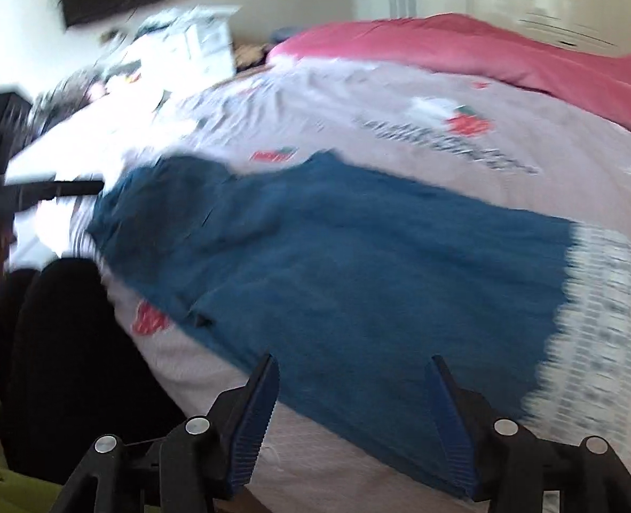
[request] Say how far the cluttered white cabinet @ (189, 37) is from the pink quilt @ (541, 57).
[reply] 1.678 meters
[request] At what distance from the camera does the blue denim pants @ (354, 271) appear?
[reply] 0.214 meters
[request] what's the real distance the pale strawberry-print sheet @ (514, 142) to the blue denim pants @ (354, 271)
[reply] 0.310 meters
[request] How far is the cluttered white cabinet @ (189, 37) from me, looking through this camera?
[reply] 1.408 meters
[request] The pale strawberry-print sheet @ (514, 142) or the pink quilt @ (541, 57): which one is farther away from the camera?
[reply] the pink quilt
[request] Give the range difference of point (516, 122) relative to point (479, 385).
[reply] 0.256 meters
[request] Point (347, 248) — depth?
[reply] 0.232 meters
